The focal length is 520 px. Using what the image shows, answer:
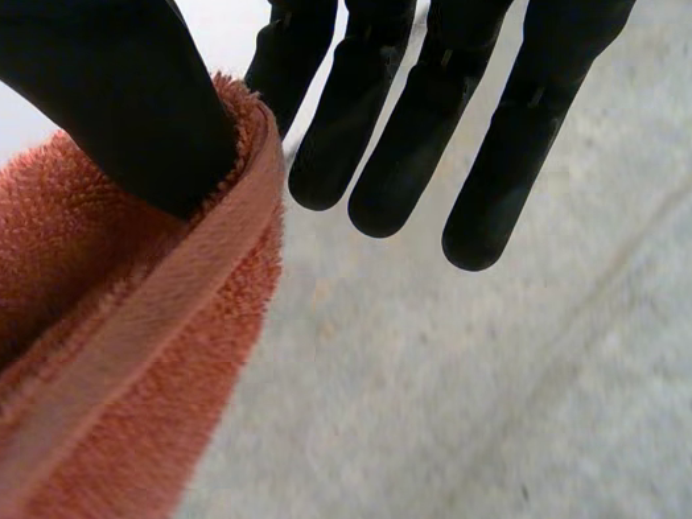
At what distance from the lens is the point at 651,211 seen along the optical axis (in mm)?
661

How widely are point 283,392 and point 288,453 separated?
3.36 inches

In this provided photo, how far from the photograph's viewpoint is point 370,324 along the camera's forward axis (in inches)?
29.60

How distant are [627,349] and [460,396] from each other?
0.643 ft

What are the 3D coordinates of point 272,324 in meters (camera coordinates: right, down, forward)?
(-0.116, 0.102, 0.817)

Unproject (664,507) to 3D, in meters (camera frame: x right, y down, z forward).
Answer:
(0.313, 0.244, 0.533)

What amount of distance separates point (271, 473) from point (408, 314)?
0.286 m

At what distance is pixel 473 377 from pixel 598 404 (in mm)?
140

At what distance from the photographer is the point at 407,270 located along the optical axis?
2.520 ft

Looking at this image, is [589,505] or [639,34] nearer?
[589,505]

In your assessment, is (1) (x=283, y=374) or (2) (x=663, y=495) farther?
(1) (x=283, y=374)

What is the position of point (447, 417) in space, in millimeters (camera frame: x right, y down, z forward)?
(123, 195, 652)

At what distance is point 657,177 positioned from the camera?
0.676m

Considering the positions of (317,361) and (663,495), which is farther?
(317,361)

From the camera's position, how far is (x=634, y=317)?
61.8 cm

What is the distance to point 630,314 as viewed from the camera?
62.1 cm

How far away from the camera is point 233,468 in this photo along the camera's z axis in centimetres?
72.8

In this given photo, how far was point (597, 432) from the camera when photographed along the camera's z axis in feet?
1.915

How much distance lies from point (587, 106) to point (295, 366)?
1.855ft

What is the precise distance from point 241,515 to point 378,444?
213 mm

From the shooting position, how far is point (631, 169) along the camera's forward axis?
693 mm
